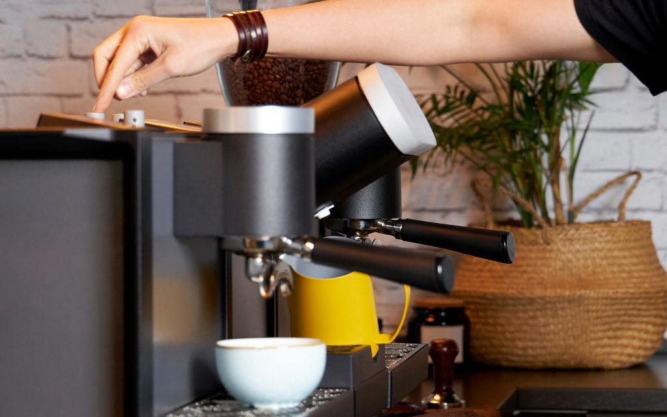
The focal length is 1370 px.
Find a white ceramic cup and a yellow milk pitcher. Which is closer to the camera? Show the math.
White ceramic cup: pixel (270, 369), depth ~ 117.3 cm
Yellow milk pitcher: pixel (336, 307), depth ~ 139.1 cm
Comparison: 117.3 < 139.1
Answer: white ceramic cup
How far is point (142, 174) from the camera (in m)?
1.153
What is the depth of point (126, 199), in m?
1.163
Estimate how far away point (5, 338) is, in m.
1.182
